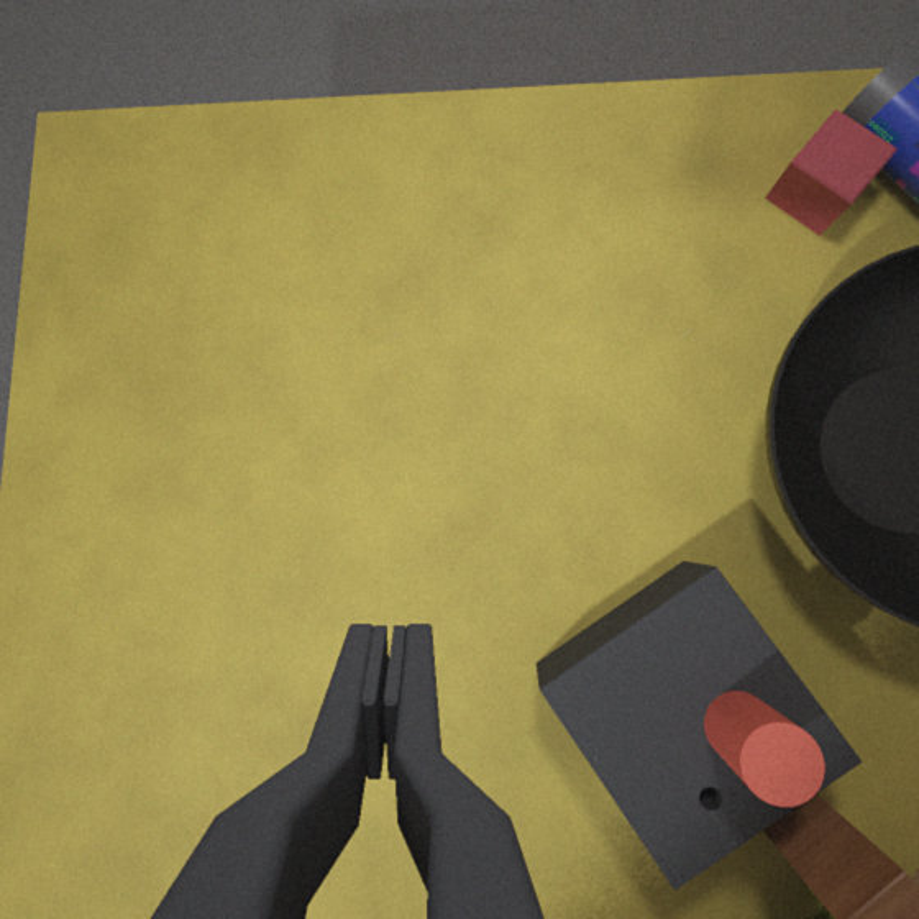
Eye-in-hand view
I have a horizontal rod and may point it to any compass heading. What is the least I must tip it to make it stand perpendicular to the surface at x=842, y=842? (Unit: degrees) ~0 deg
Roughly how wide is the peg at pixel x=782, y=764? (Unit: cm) ~3.2 cm
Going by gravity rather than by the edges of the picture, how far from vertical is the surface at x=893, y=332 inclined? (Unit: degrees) ~52 deg
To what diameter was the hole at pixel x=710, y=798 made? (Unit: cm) ~1.1 cm
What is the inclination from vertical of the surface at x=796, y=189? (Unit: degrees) ~0 deg
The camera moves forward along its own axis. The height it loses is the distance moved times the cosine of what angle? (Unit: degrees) ~9 deg
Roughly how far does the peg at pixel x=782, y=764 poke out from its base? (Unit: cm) ~4.9 cm
